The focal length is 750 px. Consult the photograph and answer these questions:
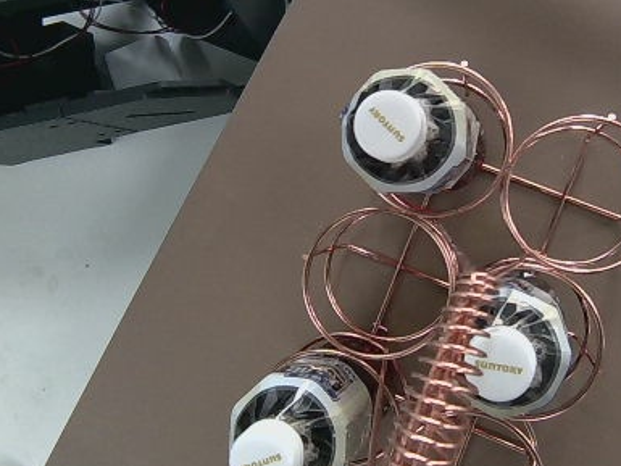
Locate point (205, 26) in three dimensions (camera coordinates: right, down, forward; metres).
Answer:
(-0.083, -0.164, 0.601)

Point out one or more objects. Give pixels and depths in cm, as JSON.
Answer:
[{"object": "bottle caps", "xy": [412, 128], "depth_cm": 31.4}]

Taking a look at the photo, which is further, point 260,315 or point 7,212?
point 7,212

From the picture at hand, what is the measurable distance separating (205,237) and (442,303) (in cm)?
18.0

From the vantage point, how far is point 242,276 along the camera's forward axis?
0.559 meters

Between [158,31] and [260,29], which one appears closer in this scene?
[260,29]

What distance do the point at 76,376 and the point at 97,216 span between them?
0.473 ft

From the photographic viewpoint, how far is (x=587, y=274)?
505 millimetres

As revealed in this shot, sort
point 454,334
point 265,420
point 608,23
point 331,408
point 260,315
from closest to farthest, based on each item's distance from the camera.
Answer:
1. point 454,334
2. point 265,420
3. point 331,408
4. point 608,23
5. point 260,315

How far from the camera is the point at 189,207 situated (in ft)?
1.852

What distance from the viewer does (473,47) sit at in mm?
516

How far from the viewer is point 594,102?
49.9 cm

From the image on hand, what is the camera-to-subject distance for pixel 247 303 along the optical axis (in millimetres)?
559

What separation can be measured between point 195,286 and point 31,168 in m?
0.234

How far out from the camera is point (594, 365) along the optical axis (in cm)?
50.4

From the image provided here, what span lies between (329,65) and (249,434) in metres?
0.292

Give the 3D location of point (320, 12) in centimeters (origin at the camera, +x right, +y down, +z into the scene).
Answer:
(0.7, -15.9, 53.7)

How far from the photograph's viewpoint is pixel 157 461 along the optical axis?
58.0cm
